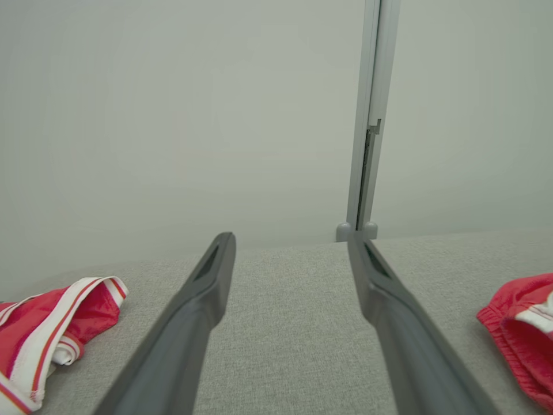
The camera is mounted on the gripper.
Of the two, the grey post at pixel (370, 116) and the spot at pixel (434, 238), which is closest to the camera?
spot at pixel (434, 238)
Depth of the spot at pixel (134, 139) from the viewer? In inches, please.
24.7
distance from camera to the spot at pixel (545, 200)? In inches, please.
29.7
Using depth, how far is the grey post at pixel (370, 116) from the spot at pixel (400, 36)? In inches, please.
6.5
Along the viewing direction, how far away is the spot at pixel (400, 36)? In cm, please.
57.8
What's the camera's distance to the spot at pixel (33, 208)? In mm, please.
669
